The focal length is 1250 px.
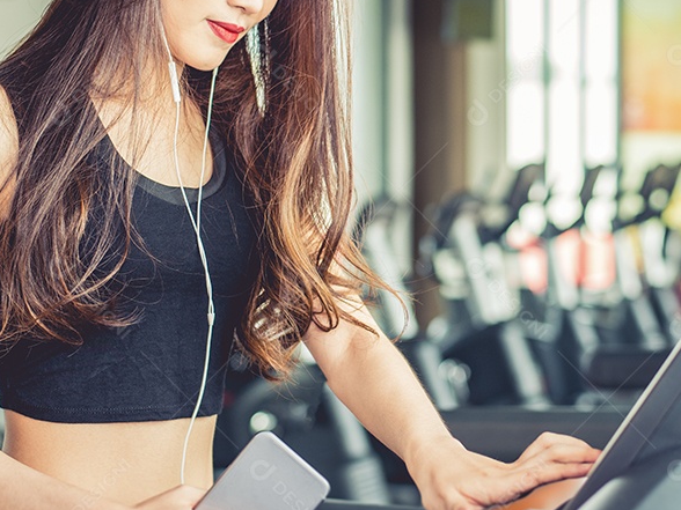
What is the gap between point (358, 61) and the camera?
732 cm

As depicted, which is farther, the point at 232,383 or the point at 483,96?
the point at 483,96

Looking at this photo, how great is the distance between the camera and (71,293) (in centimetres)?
114

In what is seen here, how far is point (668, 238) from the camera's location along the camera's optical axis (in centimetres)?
729

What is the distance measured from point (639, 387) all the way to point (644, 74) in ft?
27.6

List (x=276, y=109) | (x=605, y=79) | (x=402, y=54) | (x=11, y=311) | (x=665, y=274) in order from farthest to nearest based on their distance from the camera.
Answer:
(x=605, y=79) → (x=402, y=54) → (x=665, y=274) → (x=276, y=109) → (x=11, y=311)

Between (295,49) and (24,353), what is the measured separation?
0.43 metres

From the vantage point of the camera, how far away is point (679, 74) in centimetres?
1052

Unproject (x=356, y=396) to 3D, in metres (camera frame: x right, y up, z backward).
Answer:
(0.02, -0.15, -1.30)

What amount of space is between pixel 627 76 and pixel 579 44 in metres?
1.26

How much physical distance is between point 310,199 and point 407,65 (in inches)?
252

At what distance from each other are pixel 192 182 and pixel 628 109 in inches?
390

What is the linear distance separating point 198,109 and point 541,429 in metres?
0.83

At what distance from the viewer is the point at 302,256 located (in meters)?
1.28

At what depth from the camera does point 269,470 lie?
88 centimetres

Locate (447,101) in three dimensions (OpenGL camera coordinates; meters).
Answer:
(0.65, 0.93, -7.54)

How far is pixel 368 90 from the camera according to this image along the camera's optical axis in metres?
7.52

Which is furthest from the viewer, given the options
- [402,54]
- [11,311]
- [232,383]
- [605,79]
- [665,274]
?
[605,79]

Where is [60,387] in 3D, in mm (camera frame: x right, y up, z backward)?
(-260, -124, -1188)

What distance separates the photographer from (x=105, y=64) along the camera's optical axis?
120 centimetres

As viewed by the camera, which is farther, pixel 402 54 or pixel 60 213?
pixel 402 54

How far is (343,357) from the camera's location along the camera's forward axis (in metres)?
1.34

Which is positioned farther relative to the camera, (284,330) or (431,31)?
(431,31)
